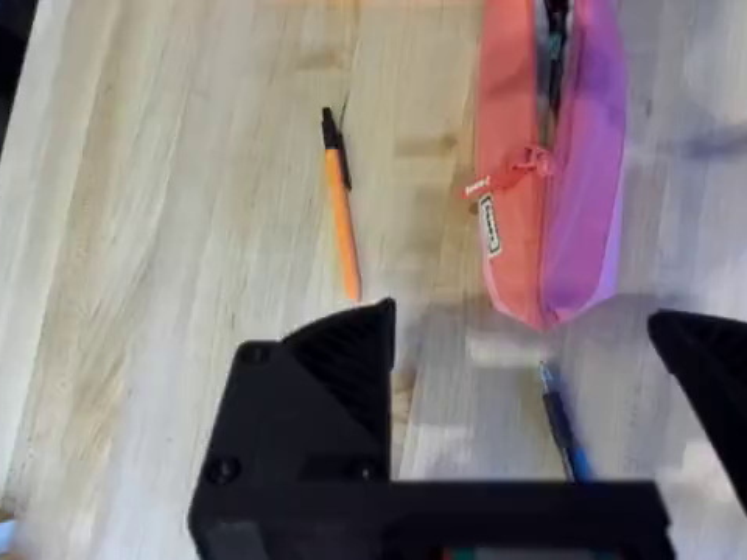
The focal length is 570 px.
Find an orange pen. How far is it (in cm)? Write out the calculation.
Pixel: (335, 162)
Edges: (330, 110), (350, 299)
Apparent span = sqrt((350 - 330)^2 + (299 - 110)^2) = 190 px
Physical span: about 14.2 cm
Distance = focal length * physical span / apparent span = 570 * 14.2 / 190 = 42.6 cm
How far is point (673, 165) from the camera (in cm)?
36.0
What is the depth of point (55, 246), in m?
0.48
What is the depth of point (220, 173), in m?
0.44
